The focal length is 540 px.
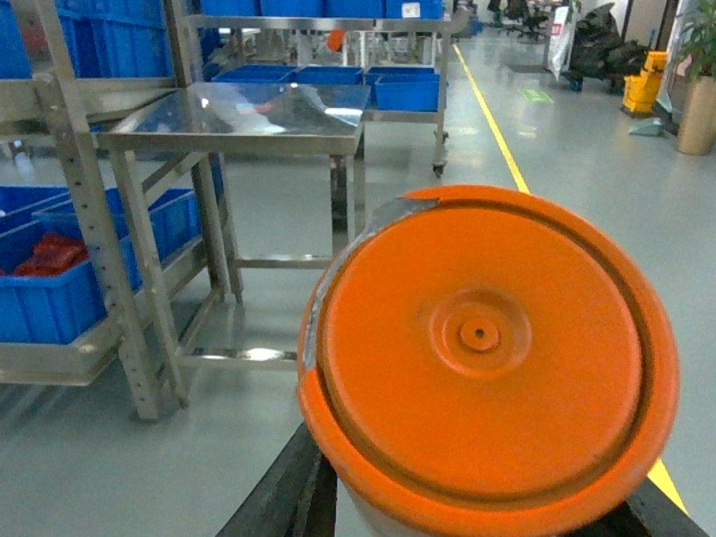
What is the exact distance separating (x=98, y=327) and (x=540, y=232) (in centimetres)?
135.5

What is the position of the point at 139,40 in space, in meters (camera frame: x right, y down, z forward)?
(-0.589, -0.615, 1.502)

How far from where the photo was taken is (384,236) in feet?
0.227

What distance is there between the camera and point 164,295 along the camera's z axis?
1361 millimetres

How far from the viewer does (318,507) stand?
72mm

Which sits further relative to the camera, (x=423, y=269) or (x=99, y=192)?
(x=99, y=192)

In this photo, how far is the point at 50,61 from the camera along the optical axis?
3.324ft

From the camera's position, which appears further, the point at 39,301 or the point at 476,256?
the point at 39,301

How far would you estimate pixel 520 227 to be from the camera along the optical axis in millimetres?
67

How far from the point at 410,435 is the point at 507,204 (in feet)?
0.104

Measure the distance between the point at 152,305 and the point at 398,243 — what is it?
1.380 metres

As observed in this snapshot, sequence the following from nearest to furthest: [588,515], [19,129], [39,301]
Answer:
[588,515]
[19,129]
[39,301]

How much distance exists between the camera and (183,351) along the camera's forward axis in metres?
1.445

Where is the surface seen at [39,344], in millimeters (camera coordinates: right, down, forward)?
(-703, 170, 1204)

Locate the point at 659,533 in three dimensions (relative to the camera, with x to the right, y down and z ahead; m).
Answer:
(0.036, 0.032, 0.060)

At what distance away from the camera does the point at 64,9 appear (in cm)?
126.0

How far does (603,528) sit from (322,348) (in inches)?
1.75

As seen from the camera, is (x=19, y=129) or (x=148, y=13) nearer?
(x=19, y=129)

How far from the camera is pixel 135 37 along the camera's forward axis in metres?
1.486

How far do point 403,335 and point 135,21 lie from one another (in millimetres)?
1658

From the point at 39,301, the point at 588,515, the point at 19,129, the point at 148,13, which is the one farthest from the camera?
the point at 148,13

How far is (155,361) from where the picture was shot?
168.0 centimetres
